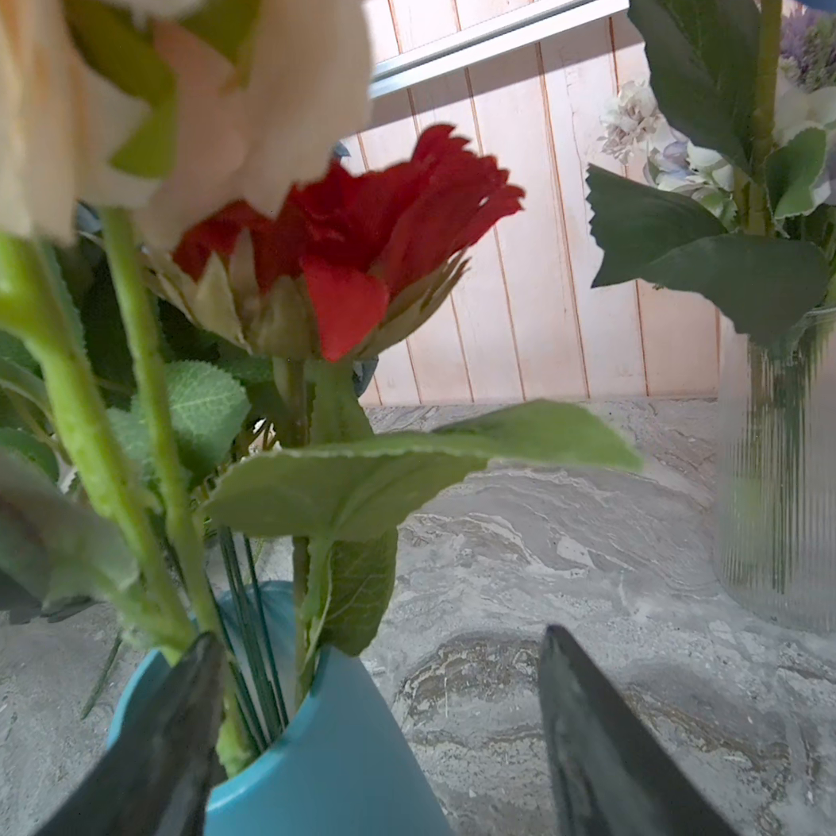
Operator: Which direction, left or right, would the vase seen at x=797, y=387 travel in this view if relocated farther from the gripper on the same side?
Robot: right
Operator: Measured horizontally, which is nearer the left border of the photo: the red bloom or the vase?
Robot: the red bloom
Operator: Suppose the broad leaf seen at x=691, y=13 gets flicked horizontally so it leaves the picture as soon as possible. Does it go left or right?
Robot: right
Operator: If the aim is to nudge the red bloom so it ends up nearer the broad leaf, should the gripper contact the red bloom on its right or left side from the camera's perspective?
Robot: left
Operator: Would a stick that only spans the distance from the camera to the broad leaf be long enough to touch the vase from the camera?
Robot: no
